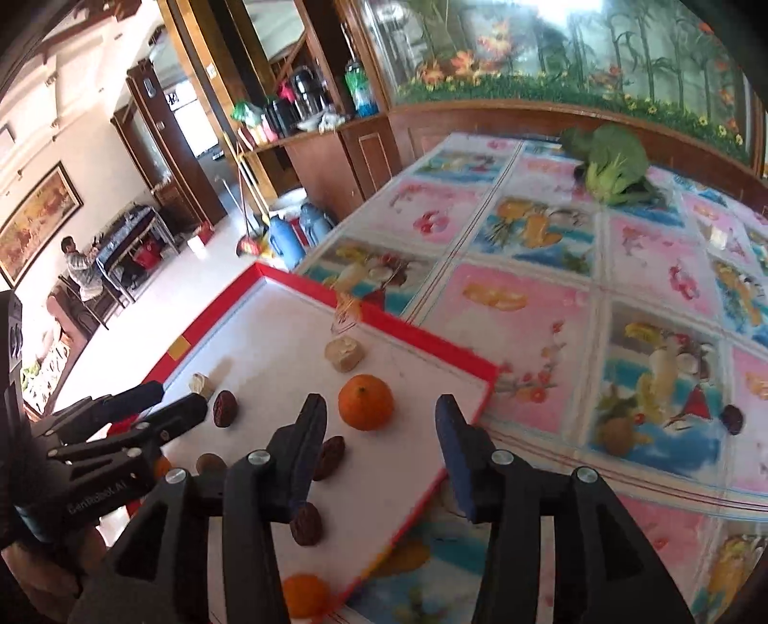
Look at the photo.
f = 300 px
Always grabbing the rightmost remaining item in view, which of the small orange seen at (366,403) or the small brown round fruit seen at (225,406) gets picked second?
the small brown round fruit
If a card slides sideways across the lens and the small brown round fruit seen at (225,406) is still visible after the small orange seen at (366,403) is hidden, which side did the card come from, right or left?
right
